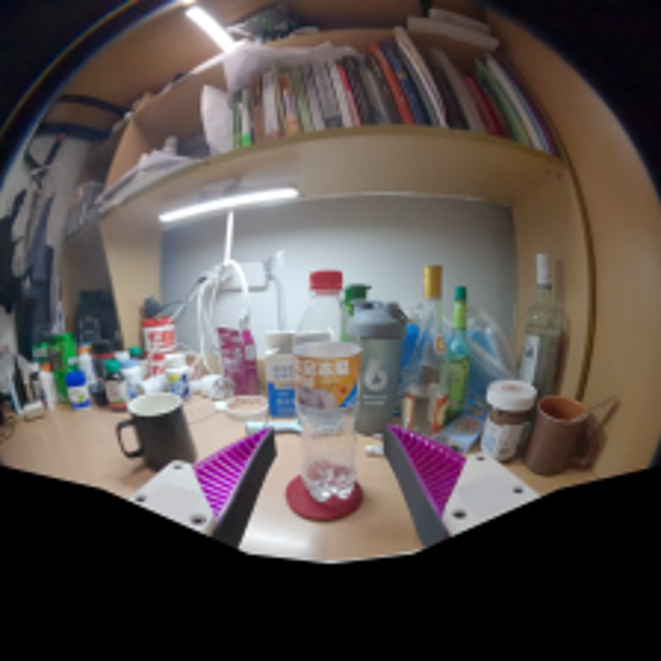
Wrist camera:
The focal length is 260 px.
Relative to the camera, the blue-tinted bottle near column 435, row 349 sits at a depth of 15 in.
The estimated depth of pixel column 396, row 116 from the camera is 12 in.
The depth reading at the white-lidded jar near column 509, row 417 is 11 in.
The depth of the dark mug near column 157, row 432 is 10 in.
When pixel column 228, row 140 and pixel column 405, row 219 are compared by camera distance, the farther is pixel column 405, row 219.
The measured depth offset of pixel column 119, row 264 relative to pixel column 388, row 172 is 4 in.
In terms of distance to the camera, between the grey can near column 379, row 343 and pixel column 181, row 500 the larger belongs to the grey can near column 379, row 343.
